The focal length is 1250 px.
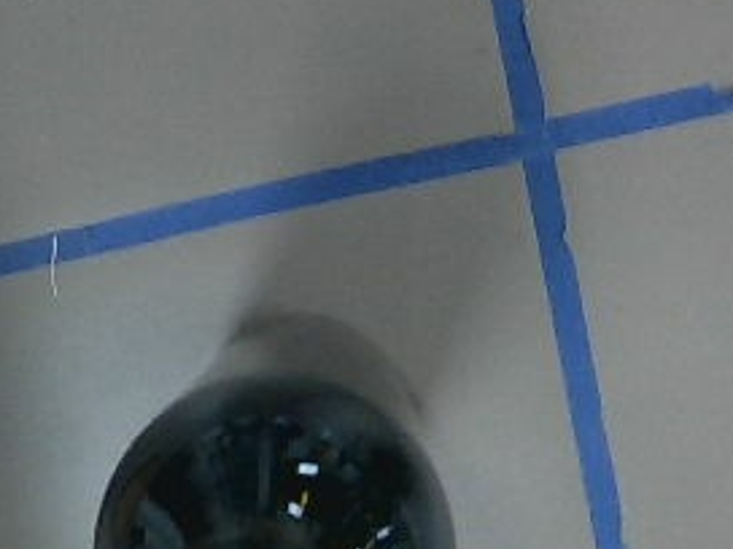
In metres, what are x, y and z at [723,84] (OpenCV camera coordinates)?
(0.107, -0.057, 0.388)

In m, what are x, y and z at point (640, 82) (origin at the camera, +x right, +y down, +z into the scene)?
(0.082, -0.059, 0.388)

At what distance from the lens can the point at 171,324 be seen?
393mm

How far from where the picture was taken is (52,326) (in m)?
0.392

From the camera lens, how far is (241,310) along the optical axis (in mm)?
392

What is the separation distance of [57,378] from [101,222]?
0.172 feet

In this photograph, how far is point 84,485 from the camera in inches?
15.63

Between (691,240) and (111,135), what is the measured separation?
18.2 centimetres

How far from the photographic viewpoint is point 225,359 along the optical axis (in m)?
0.393

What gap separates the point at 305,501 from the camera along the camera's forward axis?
22.6cm

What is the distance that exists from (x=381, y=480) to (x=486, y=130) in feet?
0.579

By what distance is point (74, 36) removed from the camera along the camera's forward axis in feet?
1.263

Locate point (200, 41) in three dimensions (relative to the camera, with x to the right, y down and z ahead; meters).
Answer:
(-0.052, -0.073, 0.385)

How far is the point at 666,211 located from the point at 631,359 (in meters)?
0.047

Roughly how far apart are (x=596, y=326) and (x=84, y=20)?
0.186 m

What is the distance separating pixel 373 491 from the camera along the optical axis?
234 millimetres

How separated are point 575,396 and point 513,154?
7.8 centimetres

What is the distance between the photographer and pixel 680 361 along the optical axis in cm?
39.5
